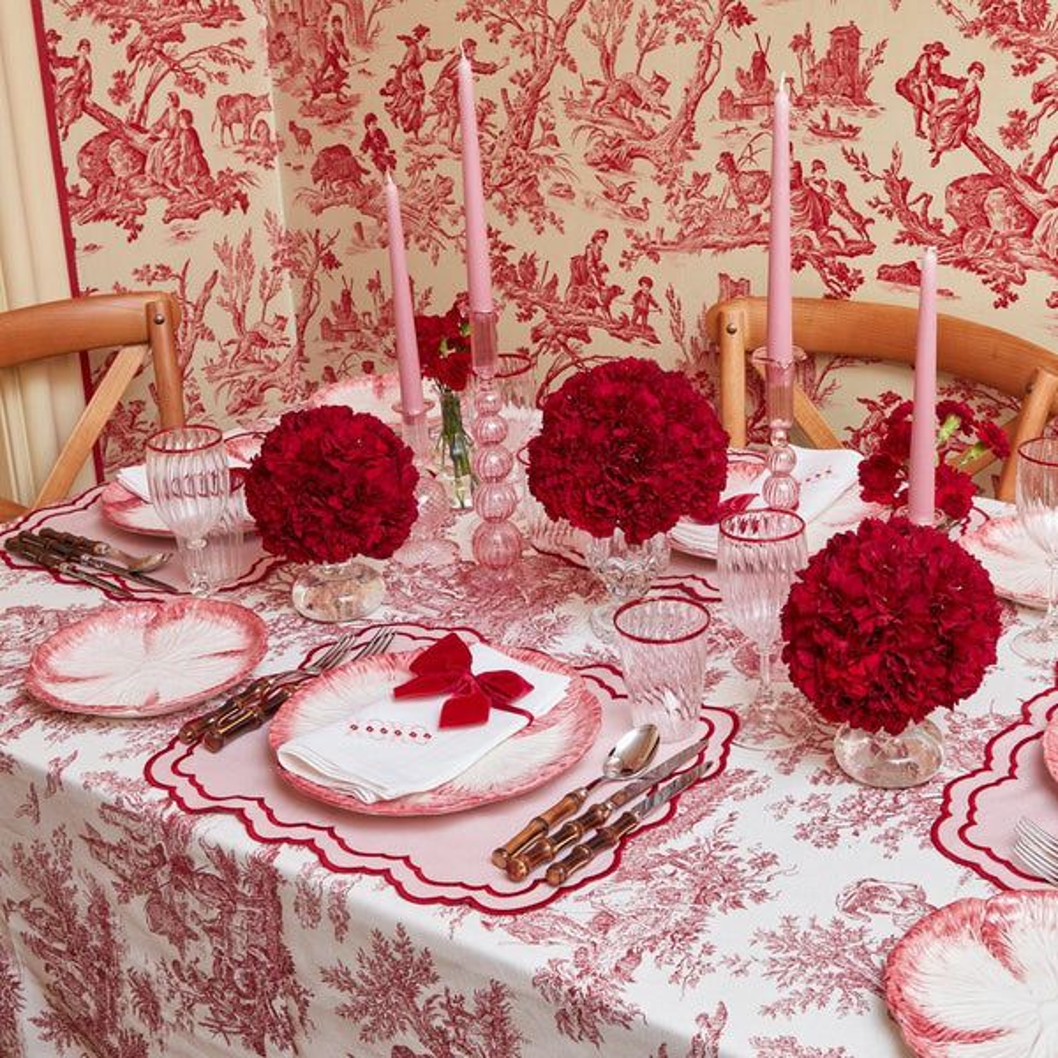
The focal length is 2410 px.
What's the span of the white folded napkin at [404, 750] along its longest direction? Roughly is fine.
0.2 meters.
Before I go further, how long is the pink scalloped placemat at [420, 836]? Roughly is fine.
0.4 meters.
What's the end-to-end length of the scalloped red-rimmed plate at [480, 778]? Roughly is fine.
0.3 meters.
What's the end-to-end length of the clear ribbed glass at [759, 596]? Roughly is fine.
0.2 meters.
How far is the pink taper candle at [782, 237] from where the picture was taken? Roughly is fine.
2.1 meters.
